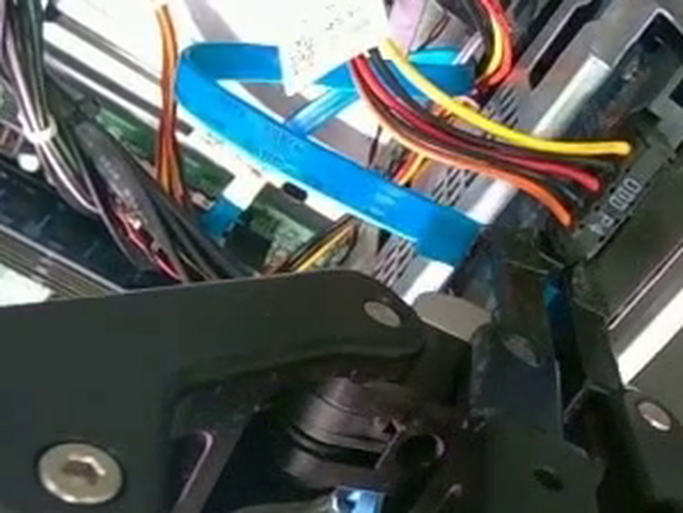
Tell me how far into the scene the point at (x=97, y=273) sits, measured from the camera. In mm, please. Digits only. 299
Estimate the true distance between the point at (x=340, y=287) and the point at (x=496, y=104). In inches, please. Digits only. 4.1
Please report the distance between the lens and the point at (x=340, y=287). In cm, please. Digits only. 11.0
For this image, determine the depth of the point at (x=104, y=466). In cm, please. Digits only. 7.4
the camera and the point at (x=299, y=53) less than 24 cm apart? Yes
